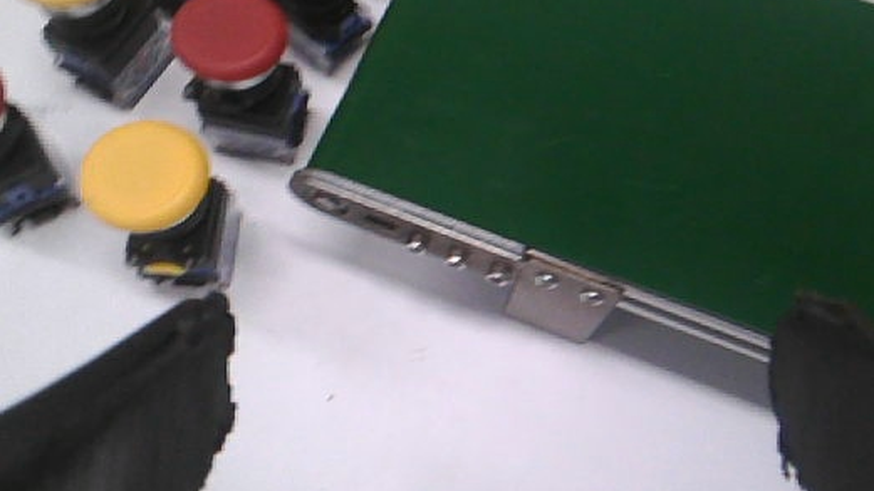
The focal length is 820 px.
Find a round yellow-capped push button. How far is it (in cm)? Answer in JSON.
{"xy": [145, 180], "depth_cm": 25.7}
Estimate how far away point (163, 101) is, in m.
0.35
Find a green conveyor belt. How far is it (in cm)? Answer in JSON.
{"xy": [718, 133], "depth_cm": 29.3}
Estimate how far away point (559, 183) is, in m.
0.28
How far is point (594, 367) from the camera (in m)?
0.32
